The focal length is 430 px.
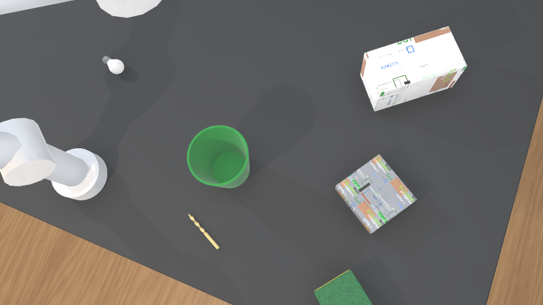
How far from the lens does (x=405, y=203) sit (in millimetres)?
589

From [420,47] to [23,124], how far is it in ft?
1.745

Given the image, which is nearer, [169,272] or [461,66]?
[461,66]

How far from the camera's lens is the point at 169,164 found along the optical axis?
67.1 cm

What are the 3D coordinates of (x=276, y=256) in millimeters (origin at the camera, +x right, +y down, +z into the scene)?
(7, 150, 616)

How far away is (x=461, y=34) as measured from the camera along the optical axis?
0.672 meters

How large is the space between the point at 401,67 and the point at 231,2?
12.62 inches

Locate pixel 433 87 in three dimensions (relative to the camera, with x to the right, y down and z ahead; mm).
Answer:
(238, -96, 627)

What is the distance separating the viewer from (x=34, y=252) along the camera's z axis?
4.439 ft

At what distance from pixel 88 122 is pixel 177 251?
0.875 ft

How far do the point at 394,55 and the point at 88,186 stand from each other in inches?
19.13

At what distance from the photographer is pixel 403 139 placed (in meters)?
0.639

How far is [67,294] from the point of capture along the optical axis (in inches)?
51.43

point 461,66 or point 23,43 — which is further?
point 23,43

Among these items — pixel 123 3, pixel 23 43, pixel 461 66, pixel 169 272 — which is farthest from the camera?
pixel 23 43

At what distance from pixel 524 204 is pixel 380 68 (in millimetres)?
894

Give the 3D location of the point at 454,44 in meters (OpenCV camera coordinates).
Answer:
(0.254, -0.150, 0.592)

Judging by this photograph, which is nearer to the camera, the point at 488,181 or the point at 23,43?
the point at 488,181

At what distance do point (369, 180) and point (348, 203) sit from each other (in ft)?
0.148

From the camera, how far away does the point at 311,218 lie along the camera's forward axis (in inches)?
24.57

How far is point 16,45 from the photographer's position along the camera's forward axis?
2.501ft

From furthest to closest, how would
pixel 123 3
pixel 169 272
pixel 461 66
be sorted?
pixel 169 272, pixel 461 66, pixel 123 3

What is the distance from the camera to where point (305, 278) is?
1.980 feet
